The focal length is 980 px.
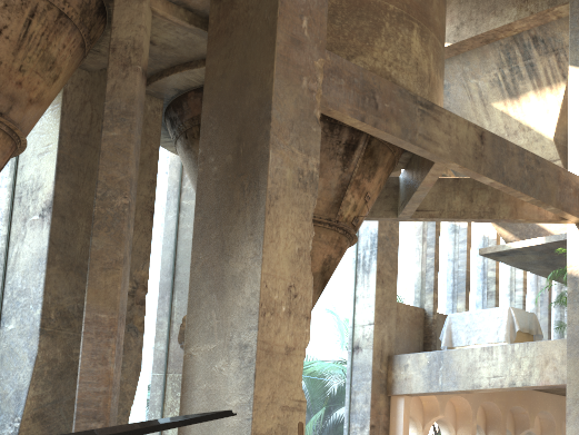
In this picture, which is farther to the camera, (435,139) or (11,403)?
(435,139)

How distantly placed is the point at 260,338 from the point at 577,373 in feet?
22.7

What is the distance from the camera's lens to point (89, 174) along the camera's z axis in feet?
39.1

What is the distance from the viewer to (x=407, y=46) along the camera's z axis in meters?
12.2

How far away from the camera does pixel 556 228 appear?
17.7 m

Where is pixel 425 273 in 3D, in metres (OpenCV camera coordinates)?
(2.58, 1.05, 18.46)

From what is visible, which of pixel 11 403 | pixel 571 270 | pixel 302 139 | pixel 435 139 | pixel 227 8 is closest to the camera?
pixel 302 139

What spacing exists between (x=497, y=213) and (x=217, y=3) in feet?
20.0

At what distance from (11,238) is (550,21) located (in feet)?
30.7

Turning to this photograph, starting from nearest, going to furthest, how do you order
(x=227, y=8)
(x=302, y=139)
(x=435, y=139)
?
(x=302, y=139) < (x=227, y=8) < (x=435, y=139)

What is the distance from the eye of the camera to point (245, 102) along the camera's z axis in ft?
31.2

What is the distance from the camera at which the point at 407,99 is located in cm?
1191

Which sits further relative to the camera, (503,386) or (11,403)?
(503,386)

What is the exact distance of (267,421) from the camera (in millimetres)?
8485

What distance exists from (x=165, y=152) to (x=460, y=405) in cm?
3489

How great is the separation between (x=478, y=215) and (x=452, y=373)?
9.83ft

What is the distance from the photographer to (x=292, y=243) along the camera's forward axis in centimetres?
906

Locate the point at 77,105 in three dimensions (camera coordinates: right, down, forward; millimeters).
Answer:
(-2459, -1283, 11972)

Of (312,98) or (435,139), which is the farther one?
(435,139)

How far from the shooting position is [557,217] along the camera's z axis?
14.4 m

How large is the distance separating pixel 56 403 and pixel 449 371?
721cm

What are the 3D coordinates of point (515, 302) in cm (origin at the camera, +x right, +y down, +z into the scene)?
(476, 176, 2025)

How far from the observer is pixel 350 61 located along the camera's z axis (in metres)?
11.3
